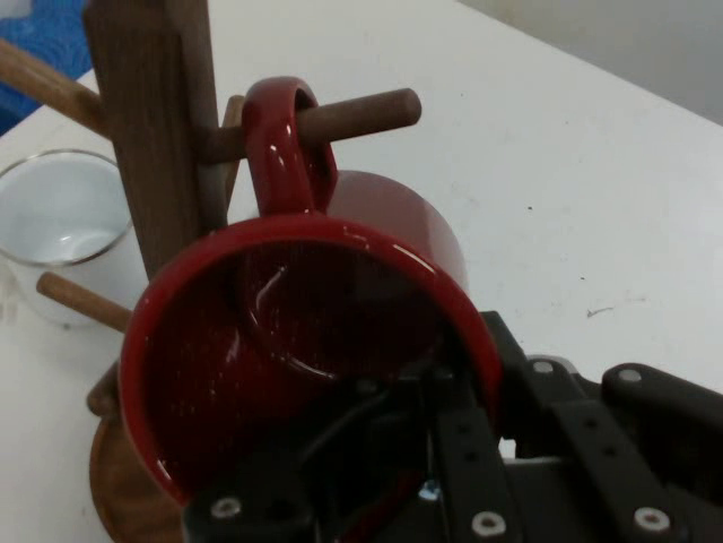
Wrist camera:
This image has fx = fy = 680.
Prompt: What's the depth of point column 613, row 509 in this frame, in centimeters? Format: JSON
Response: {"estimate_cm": 9.8}

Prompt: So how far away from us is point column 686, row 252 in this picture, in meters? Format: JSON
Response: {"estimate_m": 0.532}

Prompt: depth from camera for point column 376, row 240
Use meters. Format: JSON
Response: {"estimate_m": 0.148}

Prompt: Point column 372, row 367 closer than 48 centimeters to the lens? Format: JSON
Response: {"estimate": true}

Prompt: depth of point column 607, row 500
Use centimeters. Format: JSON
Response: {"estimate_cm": 10.0}

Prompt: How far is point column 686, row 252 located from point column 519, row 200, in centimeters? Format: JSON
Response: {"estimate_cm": 13.3}

